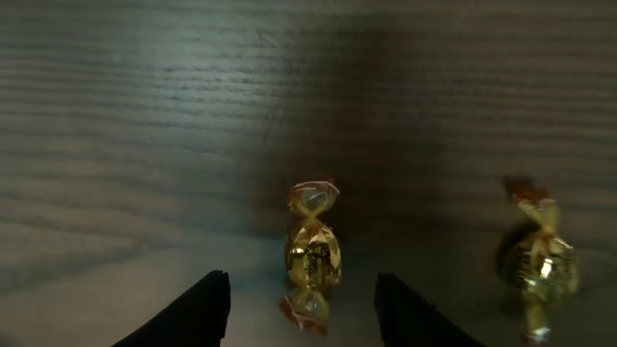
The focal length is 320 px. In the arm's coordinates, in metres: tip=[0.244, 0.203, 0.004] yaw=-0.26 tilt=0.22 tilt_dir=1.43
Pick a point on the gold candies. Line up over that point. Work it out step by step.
Gold candies: at (312, 255)
Where the gripper would land: (307, 273)
Error right in the picture ≈ 0.002 m
Error up in the picture ≈ 0.009 m
Picture right, in the arm's axes = (cos(yaw), sin(yaw)) = (cos(-0.26), sin(-0.26)) = (0.966, -0.257)
Picture up, in the arm's axes = (-sin(yaw), cos(yaw)) = (0.257, 0.966)
Move = error right × picture right + error up × picture up = 0.002 × (0.966, -0.257) + 0.009 × (0.257, 0.966) = (0.004, 0.008) m
Target = tip + move = (0.244, 0.203) + (0.004, 0.008) = (0.248, 0.211) m
Length of the move = √(0.004² + 0.008²) = 0.009 m
Already lined up (within 0.02 m)? 0.009 < 0.02, so yes
